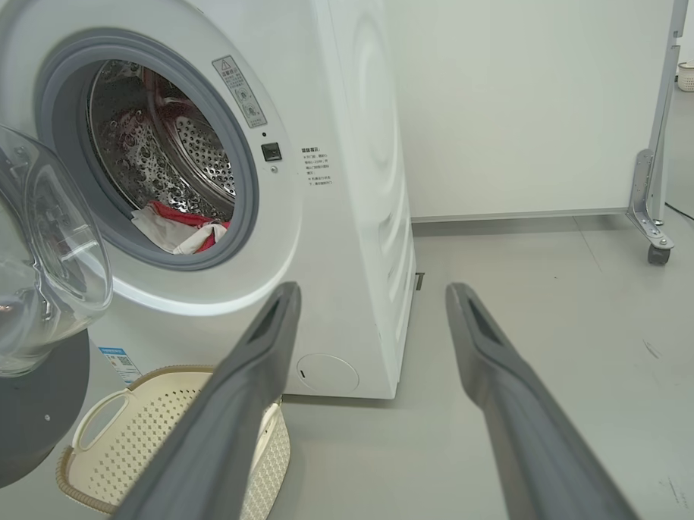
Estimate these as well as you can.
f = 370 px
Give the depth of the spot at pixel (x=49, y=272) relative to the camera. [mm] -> 389 mm
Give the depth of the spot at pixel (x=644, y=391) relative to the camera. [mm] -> 572 mm
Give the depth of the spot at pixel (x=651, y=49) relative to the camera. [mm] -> 792 mm
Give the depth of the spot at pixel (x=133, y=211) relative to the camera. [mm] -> 654 mm
